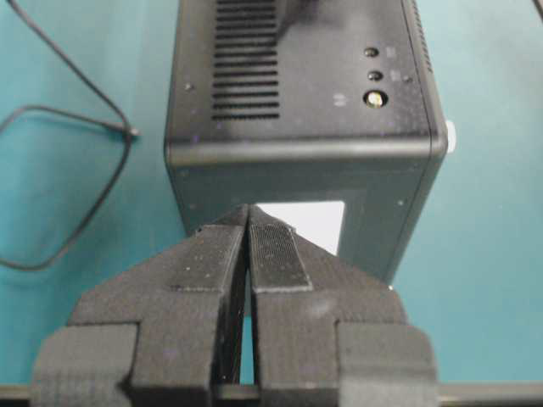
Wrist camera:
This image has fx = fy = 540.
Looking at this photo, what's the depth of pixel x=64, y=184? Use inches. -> Its depth is about 18.5 inches.
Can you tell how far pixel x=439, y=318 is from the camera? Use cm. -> Its depth is about 39.0 centimeters.
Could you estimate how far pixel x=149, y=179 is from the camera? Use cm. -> Close to 47.0 centimeters.
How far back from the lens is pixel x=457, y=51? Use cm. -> Its depth is about 53.7 centimeters.
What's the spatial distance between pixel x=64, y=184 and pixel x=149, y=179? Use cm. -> Roughly 7.5 centimeters in a straight line.
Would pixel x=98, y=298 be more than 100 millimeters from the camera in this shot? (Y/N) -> N
